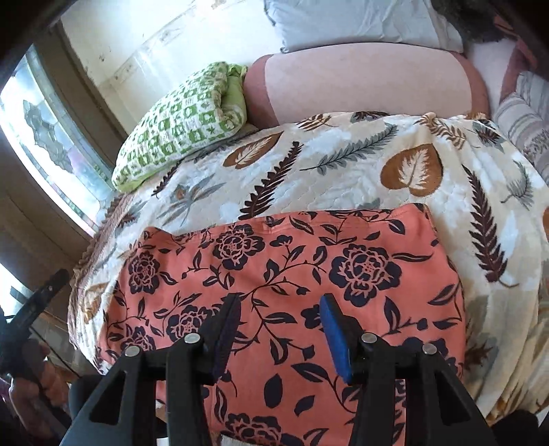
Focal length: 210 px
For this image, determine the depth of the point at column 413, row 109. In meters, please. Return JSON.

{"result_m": 0.419}

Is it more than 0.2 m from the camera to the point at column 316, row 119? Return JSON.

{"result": true}

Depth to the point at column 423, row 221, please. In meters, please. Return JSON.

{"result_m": 0.217}

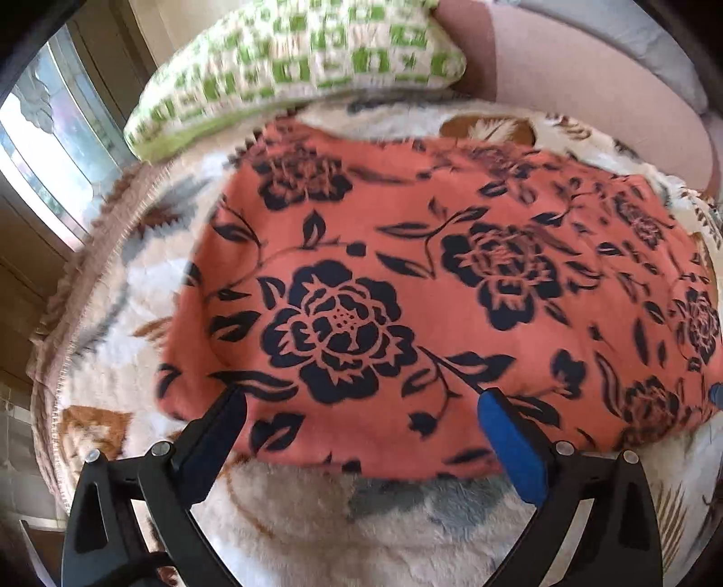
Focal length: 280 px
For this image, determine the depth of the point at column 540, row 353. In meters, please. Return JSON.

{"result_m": 0.121}

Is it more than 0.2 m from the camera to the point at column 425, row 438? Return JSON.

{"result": false}

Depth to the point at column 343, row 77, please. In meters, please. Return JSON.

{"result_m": 0.250}

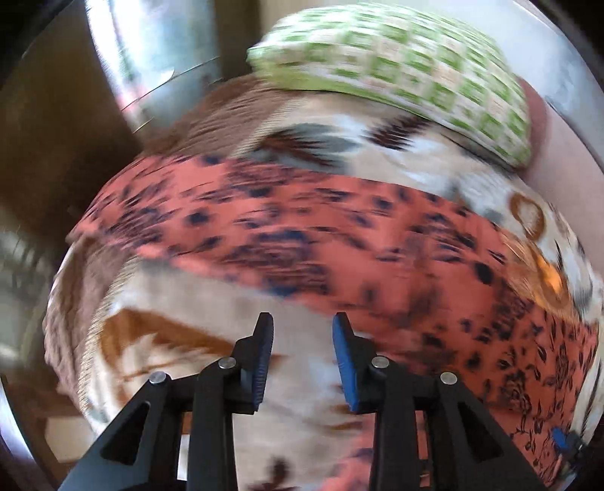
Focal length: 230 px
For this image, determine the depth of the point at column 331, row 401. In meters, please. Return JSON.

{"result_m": 0.146}

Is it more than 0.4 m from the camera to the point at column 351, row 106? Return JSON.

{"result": false}

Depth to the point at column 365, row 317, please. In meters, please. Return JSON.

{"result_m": 0.159}

